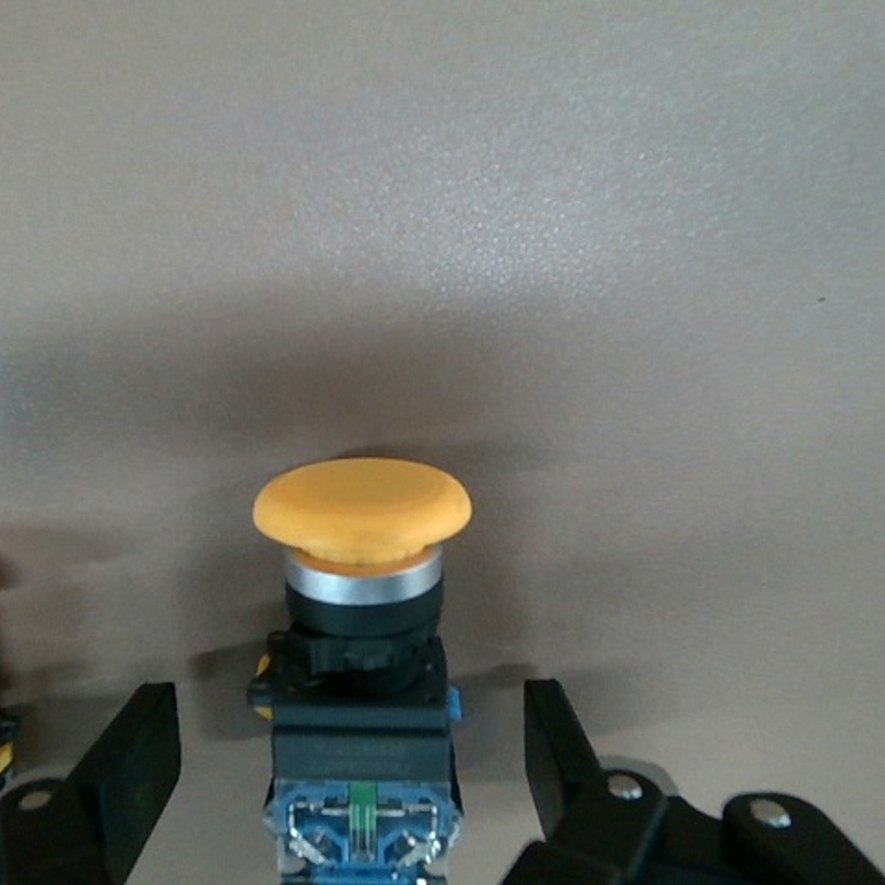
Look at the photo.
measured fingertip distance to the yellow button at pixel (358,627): 4.4cm
